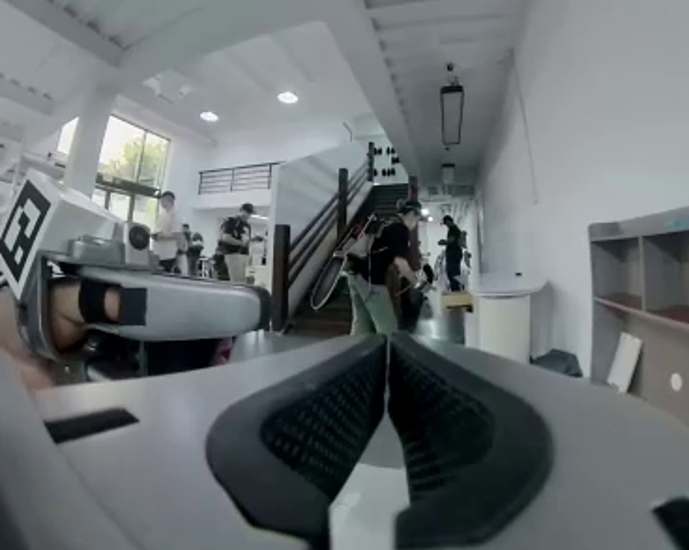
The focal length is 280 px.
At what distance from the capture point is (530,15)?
1.083 metres

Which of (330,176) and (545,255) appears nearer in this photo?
(545,255)

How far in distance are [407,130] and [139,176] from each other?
7.361 m

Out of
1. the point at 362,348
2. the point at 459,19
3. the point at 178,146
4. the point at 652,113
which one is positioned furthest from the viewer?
the point at 178,146

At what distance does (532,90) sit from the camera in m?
1.423

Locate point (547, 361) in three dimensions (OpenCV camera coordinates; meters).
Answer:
(1.052, 0.538, 1.331)

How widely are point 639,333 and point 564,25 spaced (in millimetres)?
1461

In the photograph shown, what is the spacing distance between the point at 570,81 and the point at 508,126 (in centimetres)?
157.5

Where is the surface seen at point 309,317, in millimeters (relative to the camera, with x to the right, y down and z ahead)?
(-424, 519, 3623)

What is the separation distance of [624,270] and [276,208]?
349.0cm

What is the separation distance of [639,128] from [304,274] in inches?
152.93

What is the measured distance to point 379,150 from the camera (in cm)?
684.6

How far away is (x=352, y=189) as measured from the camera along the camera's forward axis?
592.7cm

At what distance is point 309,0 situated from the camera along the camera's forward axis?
1.209m

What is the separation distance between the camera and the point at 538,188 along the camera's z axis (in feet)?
5.466

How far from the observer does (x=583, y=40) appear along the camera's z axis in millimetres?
656

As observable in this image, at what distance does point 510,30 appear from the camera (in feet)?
4.528

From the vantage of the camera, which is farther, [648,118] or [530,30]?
[530,30]

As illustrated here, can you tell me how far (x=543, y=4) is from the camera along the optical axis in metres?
0.868

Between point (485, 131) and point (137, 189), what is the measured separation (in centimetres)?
839.3

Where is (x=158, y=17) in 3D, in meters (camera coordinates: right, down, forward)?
(-1.589, -1.804, 1.469)

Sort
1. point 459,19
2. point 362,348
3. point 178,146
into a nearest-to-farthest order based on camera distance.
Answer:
point 362,348
point 459,19
point 178,146

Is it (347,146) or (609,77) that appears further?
(347,146)
